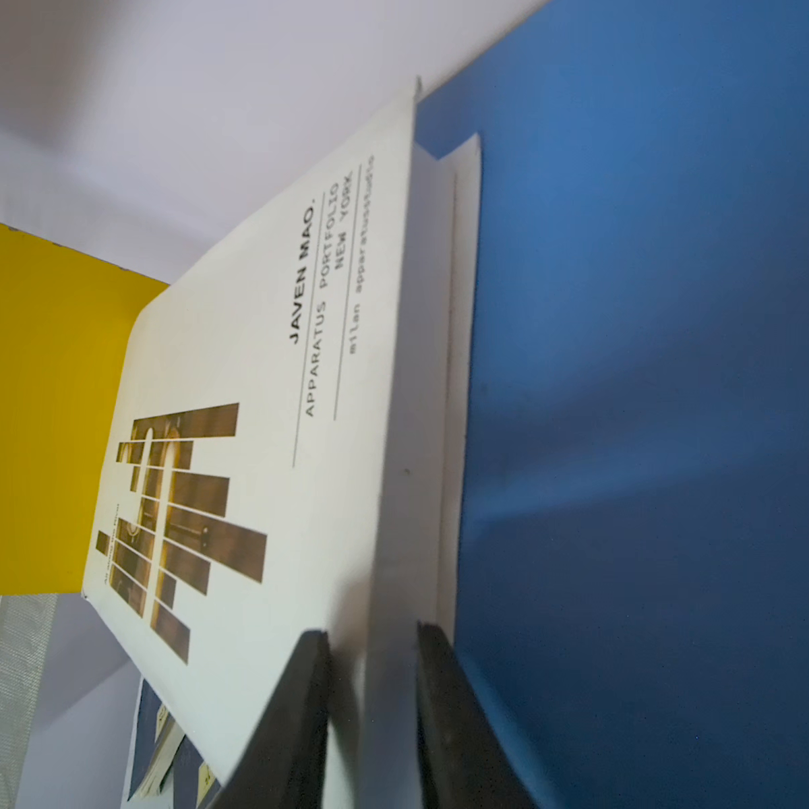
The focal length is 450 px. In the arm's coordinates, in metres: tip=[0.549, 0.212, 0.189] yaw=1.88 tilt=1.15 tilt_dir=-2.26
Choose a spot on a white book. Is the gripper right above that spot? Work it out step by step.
White book: pixel (275, 524)
Going straight down, the gripper lands at: (363, 651)
Error right in the picture ≈ -0.030 m
Error up in the picture ≈ 0.027 m
Picture right, in the arm's axes = (cos(yaw), sin(yaw)) = (cos(1.88), sin(1.88)) = (-0.304, 0.953)
Picture up, in the arm's axes = (-sin(yaw), cos(yaw)) = (-0.953, -0.304)
Move = error right × picture right + error up × picture up = -0.030 × (-0.304, 0.953) + 0.027 × (-0.953, -0.304) = (-0.017, -0.037) m
New position = tip + move = (0.549, 0.212) + (-0.017, -0.037) = (0.532, 0.175) m
Distance to move = √((-0.017)² + (-0.037)²) = 0.041 m
Lined up (within 0.02 m)? 0.041 ≥ 0.02, so no
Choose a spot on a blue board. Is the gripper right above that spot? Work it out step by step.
Blue board: pixel (742, 608)
Going straight down, the gripper lands at: (363, 651)
Error right in the picture ≈ 0.061 m
Error up in the picture ≈ 0.008 m
Picture right, in the arm's axes = (cos(yaw), sin(yaw)) = (cos(1.88), sin(1.88)) = (-0.304, 0.953)
Picture up, in the arm's axes = (-sin(yaw), cos(yaw)) = (-0.953, -0.304)
Move = error right × picture right + error up × picture up = 0.061 × (-0.304, 0.953) + 0.008 × (-0.953, -0.304) = (-0.026, 0.056) m
New position = tip + move = (0.549, 0.212) + (-0.026, 0.056) = (0.523, 0.268) m
Distance to move = √((-0.026)² + 0.056²) = 0.062 m
Lined up (within 0.02 m)? 0.062 ≥ 0.02, so no
